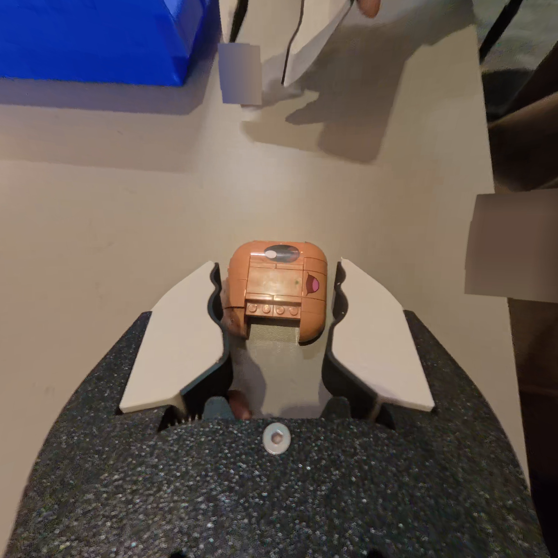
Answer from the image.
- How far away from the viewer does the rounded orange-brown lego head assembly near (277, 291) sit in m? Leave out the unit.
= 0.133
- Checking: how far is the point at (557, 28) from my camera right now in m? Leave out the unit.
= 1.231
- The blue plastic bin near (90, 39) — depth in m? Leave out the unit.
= 0.180
